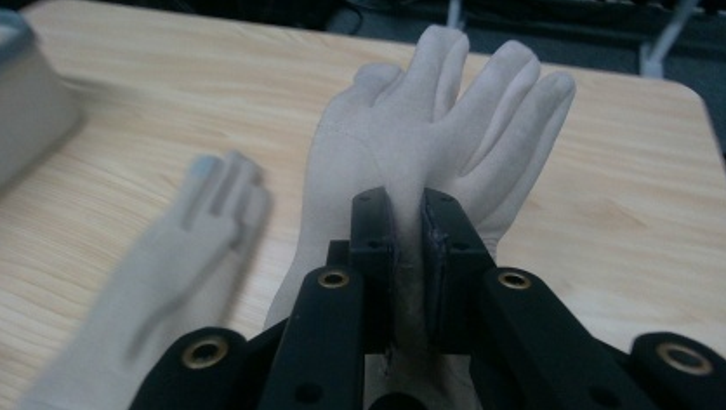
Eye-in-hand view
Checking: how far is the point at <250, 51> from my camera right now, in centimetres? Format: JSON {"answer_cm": 42.1}
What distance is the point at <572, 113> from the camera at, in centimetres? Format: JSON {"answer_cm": 32.9}
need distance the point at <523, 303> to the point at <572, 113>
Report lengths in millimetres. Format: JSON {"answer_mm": 326}
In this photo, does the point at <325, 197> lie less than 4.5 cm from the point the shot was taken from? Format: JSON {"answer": false}
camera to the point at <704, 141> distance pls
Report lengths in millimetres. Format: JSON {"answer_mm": 300}
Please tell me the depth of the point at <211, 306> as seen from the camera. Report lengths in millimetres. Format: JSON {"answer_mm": 231}
